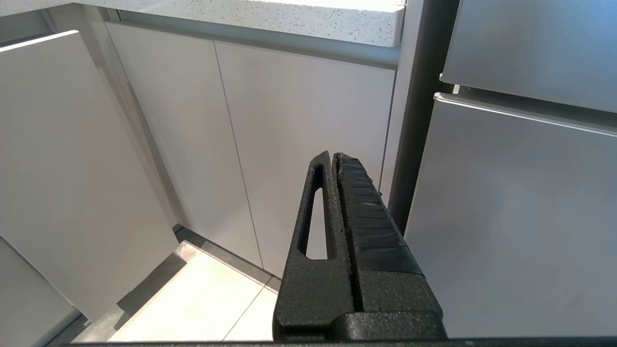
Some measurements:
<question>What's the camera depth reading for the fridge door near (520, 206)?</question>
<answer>~352 millimetres</answer>
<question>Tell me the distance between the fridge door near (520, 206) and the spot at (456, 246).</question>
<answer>~106 millimetres</answer>
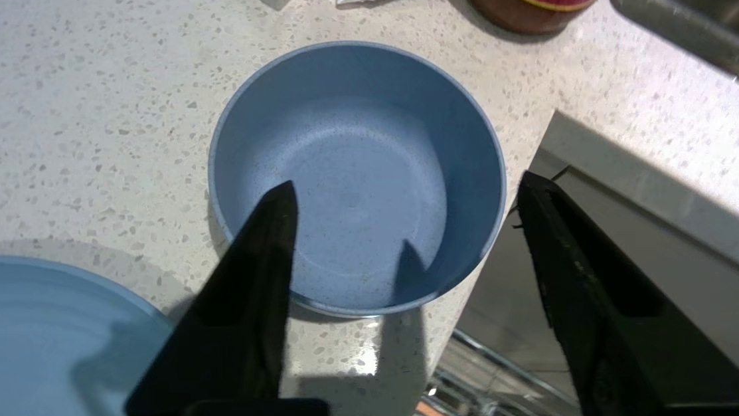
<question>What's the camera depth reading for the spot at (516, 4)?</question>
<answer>~256 millimetres</answer>
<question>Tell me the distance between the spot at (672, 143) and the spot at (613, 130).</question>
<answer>~43 millimetres</answer>
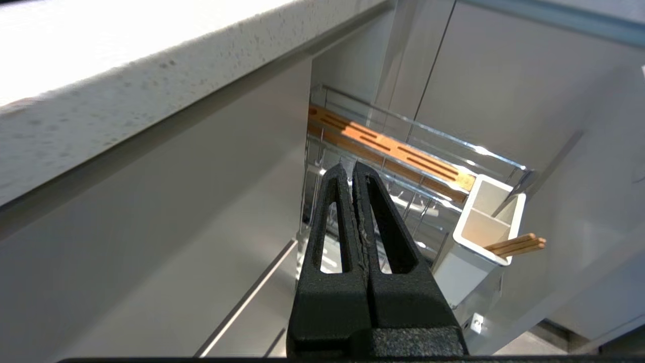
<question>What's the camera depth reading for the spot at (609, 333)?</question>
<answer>~778 millimetres</answer>
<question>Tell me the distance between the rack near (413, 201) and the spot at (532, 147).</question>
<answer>~272 millimetres</answer>
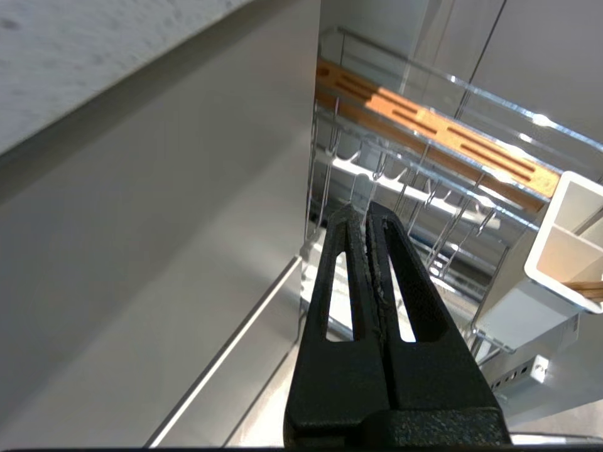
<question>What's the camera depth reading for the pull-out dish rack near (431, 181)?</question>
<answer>~510 millimetres</answer>
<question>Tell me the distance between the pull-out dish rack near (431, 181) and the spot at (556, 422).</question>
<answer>~682 millimetres</answer>
